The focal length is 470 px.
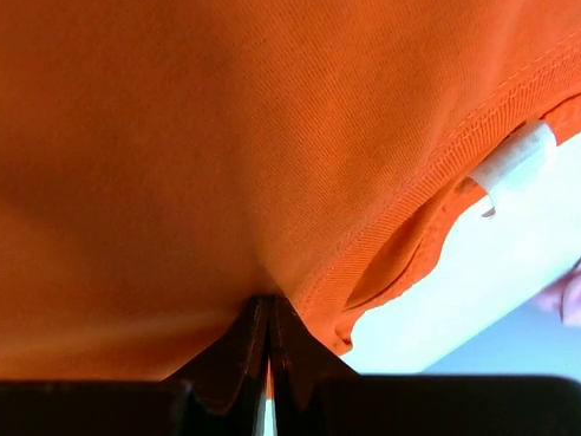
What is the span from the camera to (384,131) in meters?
0.120

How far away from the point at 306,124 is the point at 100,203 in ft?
0.155

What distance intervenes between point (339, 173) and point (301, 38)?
41 mm

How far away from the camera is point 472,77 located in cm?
12.4

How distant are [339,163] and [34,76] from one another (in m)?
0.072

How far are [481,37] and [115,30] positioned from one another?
0.281 feet

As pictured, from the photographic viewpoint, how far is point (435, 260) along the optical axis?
205 millimetres

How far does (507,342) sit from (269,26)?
18.18 inches

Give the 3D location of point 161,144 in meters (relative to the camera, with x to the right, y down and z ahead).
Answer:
(-0.025, -0.014, 0.090)

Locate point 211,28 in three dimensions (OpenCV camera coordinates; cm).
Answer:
(-1.3, -3.2, 7.9)

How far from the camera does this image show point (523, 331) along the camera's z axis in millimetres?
460

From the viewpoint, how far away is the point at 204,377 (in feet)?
0.258

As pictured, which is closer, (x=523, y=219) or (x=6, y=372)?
(x=6, y=372)

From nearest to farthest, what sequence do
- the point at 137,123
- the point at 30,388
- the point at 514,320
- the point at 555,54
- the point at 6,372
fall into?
the point at 30,388 → the point at 137,123 → the point at 6,372 → the point at 555,54 → the point at 514,320

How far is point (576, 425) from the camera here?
0.032 meters

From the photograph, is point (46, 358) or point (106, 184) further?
point (46, 358)

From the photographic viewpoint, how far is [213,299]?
13.5 centimetres

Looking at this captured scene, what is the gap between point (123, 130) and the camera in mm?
85

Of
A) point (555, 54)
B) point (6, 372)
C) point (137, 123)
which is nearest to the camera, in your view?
point (137, 123)

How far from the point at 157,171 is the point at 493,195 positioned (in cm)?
12.5

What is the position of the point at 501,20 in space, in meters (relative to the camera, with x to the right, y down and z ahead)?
(0.050, -0.047, 0.115)

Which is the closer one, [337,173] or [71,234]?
[71,234]

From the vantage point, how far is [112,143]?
0.085m
